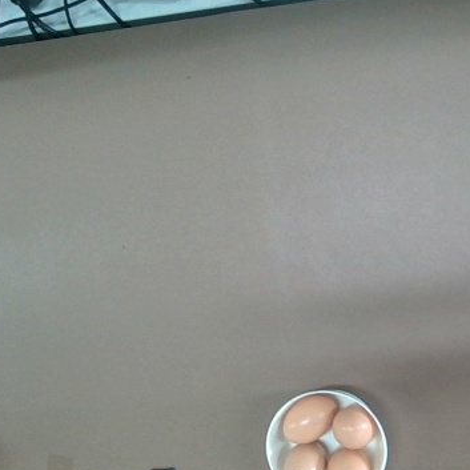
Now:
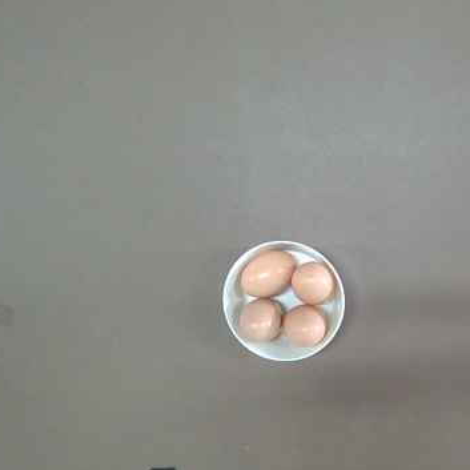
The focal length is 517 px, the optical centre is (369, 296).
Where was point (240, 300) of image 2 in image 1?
[283, 444]
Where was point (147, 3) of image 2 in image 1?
[179, 169]
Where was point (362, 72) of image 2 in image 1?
[388, 214]
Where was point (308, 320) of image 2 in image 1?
[351, 465]
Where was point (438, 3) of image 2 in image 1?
[457, 140]
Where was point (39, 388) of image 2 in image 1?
out of view
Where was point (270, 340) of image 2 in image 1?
out of view
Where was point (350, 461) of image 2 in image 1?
out of view
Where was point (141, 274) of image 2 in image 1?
[189, 421]
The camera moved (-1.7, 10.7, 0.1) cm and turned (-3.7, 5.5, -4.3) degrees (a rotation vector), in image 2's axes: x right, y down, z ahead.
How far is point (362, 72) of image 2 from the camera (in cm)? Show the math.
Match in image 1: (388, 214)
Lens distortion: small
Without the rotation = (388, 214) rotated by (3.7, -5.5, 4.3) degrees = (346, 179)
Parallax in y = 179 - 72 = 107 px
Pixels from centre = 179 - 296 = -117 px
Depth = (focal length · move down - pixels from centre · move ahead) / parallax = (517 · 10.7 - (-117) · 0.1) / 107 = (5531.9 - (-11.7)) / 107 = 5543.6 / 107 = 51.8 cm
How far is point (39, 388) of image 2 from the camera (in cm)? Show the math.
Match in image 1: out of view, so can't triangulate
Estimated depth ≈ 56.4 cm
